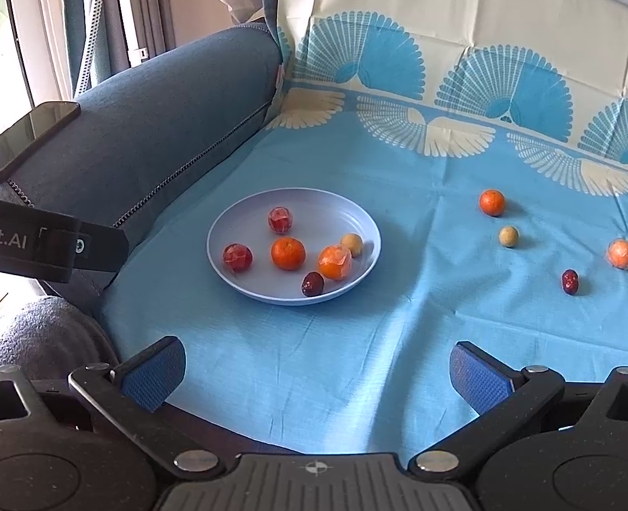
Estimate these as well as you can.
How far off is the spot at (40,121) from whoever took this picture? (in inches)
16 in
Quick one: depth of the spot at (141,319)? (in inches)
16 in
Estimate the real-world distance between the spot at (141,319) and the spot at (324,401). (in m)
0.21 m
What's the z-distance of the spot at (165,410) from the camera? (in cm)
34 cm
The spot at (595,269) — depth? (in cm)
45 cm
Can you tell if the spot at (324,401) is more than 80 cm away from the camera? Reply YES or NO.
NO
